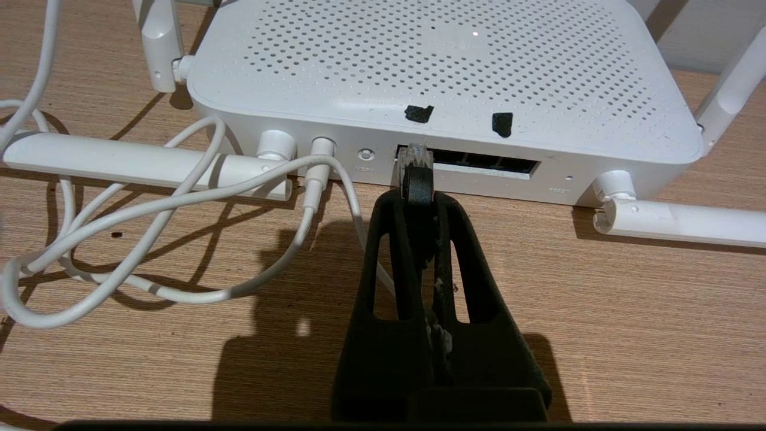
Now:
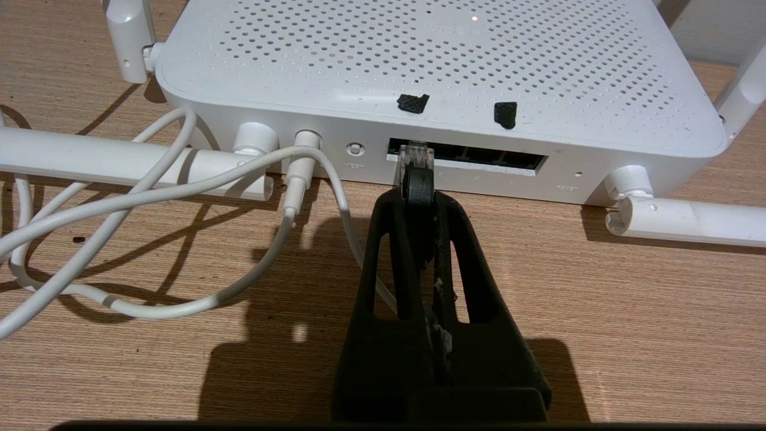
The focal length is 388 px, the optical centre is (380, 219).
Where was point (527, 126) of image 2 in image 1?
[522, 134]
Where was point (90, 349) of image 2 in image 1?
[131, 332]
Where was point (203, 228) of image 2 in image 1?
[228, 226]
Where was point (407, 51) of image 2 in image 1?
[414, 65]
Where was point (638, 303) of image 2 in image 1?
[622, 296]
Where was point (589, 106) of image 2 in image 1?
[578, 116]
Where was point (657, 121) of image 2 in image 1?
[641, 130]
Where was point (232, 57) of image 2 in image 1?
[255, 70]
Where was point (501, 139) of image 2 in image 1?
[498, 146]
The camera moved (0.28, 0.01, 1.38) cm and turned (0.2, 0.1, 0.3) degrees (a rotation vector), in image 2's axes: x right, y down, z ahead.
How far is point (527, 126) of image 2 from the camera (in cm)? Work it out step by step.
Match in image 1: (522, 134)
Lens distortion: small
Corrected for the turn = (522, 134) rotated by (-0.2, -0.1, -0.3) degrees = (521, 135)
Disparity in y = 135 - 126 = 9 px, too small to triangulate
Depth by eye ≈ 12.6 cm
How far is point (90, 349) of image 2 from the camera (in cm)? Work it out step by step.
Match in image 1: (131, 332)
Lens distortion: small
Corrected for the turn = (131, 332) rotated by (-0.2, -0.1, -0.3) degrees = (130, 335)
Disparity in x = 130 - 90 = 40 px
Pixels from centre = 130 - 380 = -250 px
Depth = (focal length · move right - pixels from centre · move ahead) / disparity = (388 · 0.28 - (-250) · 1.38) / 40 = (108.64 - (-345)) / 40 = 453.64 / 40 = 11.3 cm
